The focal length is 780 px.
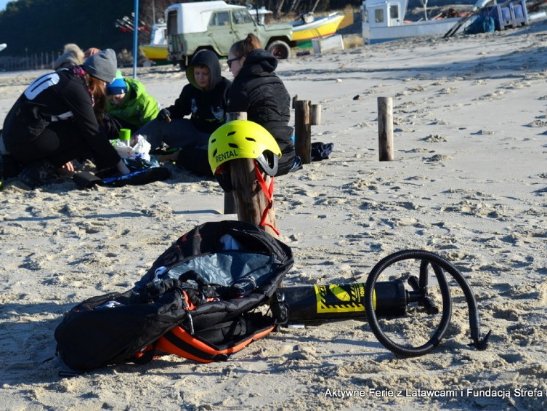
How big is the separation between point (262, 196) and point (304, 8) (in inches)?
1583

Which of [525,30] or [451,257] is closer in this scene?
[451,257]

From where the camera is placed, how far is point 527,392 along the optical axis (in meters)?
2.85

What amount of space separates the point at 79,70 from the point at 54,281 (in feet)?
9.31

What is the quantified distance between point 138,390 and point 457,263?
83.8 inches

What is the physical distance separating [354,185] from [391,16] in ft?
76.1

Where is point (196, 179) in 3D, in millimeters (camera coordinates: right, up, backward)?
(-714, 242, -7218)

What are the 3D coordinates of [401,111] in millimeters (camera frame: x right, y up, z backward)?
(1691, 1239, -10282)

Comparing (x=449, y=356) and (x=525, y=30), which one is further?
(x=525, y=30)

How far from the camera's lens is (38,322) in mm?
3905

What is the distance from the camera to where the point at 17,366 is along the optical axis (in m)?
3.37

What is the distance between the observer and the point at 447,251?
4671 millimetres

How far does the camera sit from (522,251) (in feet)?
15.1

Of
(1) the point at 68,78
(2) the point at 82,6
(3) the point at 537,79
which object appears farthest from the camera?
(2) the point at 82,6

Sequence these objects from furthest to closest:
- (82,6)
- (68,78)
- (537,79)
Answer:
(82,6), (537,79), (68,78)

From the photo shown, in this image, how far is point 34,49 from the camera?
5091 centimetres

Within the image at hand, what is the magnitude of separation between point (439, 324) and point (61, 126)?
4.62 meters

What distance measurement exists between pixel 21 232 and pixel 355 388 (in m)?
3.50

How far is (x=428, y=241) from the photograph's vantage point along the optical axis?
4.92m

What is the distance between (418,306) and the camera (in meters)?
3.86

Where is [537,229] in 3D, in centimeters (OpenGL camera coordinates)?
(170, -15, -502)

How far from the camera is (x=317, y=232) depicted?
5.32 m

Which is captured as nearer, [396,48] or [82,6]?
[396,48]
